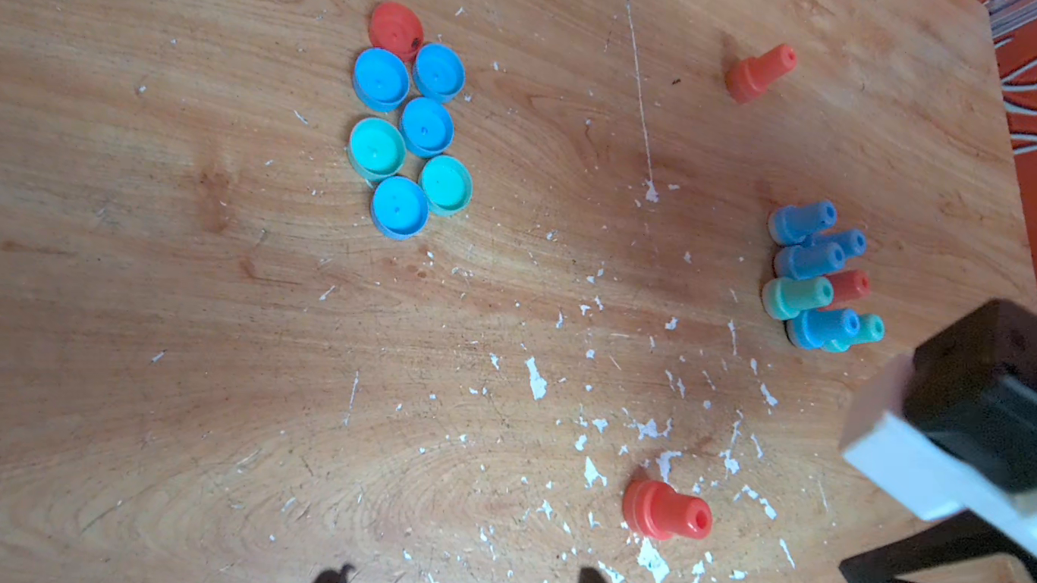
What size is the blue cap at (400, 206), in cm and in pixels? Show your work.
Actual size ~ 2.8 cm
Edge pixels: (374, 222), (424, 193)
Apparent size = sqrt((424 - 374)**2 + (222 - 193)**2) = 58 px
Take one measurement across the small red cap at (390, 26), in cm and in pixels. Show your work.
Actual size ~ 2.7 cm
Edge pixels: (371, 17), (422, 43)
Apparent size = sqrt((422 - 371)**2 + (43 - 17)**2) = 57 px
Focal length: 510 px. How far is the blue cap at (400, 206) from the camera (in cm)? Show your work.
Distance = focal length * actual size / apparent size = 510 * 2.8 / 58 = 24.6 cm
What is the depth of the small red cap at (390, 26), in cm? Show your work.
Distance = focal length * actual size / apparent size = 510 * 2.7 / 57 = 24.2 cm
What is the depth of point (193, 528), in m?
0.185
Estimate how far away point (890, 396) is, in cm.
13.7
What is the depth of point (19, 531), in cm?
16.5
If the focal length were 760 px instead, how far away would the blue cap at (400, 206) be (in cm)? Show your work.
Distance = focal length * actual size / apparent size = 760 * 2.8 / 58 = 36.7 cm
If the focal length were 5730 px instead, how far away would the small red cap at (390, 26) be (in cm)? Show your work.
Distance = focal length * actual size / apparent size = 5730 * 2.7 / 57 = 271.4 cm
